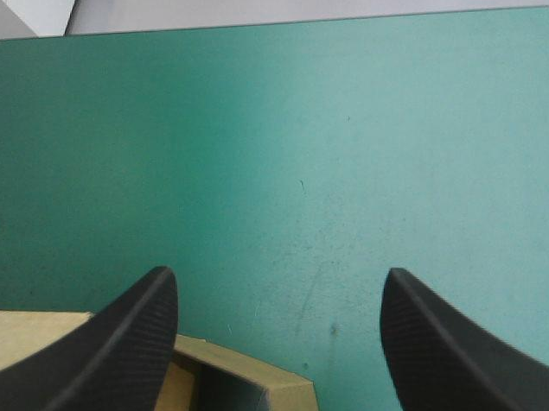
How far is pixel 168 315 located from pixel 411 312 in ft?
0.200

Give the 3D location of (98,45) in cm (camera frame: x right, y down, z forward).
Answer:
(-23.6, -21.6, 56.9)

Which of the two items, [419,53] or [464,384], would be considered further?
[419,53]

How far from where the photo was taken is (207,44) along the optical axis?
0.536m

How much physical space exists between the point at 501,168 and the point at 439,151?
0.058 m

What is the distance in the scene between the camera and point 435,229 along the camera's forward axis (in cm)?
40.0

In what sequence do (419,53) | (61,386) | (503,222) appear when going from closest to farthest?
(61,386) < (503,222) < (419,53)

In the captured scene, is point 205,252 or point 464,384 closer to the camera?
point 464,384

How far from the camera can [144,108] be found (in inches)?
20.27

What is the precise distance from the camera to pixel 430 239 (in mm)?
398

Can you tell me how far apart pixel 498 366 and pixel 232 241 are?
1.202ft

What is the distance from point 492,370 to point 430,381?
0.067 feet

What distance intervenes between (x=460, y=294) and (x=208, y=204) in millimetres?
254

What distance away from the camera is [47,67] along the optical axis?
0.566 metres

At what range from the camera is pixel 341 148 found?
1.466ft

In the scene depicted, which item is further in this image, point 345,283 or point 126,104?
point 126,104

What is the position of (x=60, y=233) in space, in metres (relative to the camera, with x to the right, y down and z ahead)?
(-0.234, 0.030, 0.470)

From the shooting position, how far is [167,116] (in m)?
0.504

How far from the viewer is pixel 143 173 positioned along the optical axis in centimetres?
48.1

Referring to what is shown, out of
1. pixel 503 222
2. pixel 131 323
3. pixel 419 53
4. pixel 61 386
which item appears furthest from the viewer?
pixel 419 53

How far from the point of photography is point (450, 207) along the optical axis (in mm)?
405

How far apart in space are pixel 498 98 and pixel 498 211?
0.124 m

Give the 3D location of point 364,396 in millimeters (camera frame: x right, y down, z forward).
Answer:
(74, 157, 363)
